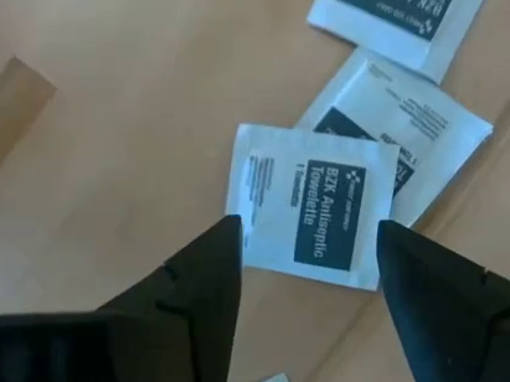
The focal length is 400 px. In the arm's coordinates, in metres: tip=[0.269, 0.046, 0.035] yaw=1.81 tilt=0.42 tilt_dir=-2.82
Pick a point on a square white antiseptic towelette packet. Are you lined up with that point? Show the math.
Square white antiseptic towelette packet: at (312, 179)
Going straight down, the gripper lands at: (310, 225)
Gap right in the image ~ 0.001 m
Gap up in the image ~ 0.016 m
Image right, in the arm's axes = (cos(yaw), sin(yaw)) = (cos(1.81), sin(1.81)) = (-0.237, 0.972)
Image up, in the arm's axes = (-sin(yaw), cos(yaw)) = (-0.972, -0.237)
Move = gap right * image right + gap up * image up = 0.001 * (-0.237, 0.972) + 0.016 * (-0.972, -0.237) = (-0.016, -0.003) m
Goal = tip + move = (0.269, 0.046) + (-0.016, -0.003) = (0.253, 0.043) m
Distance to move = sqrt((-0.016)**2 + (-0.003)**2) = 0.016 m
Lined up (within 0.02 m)? 0.016 < 0.02, so yes
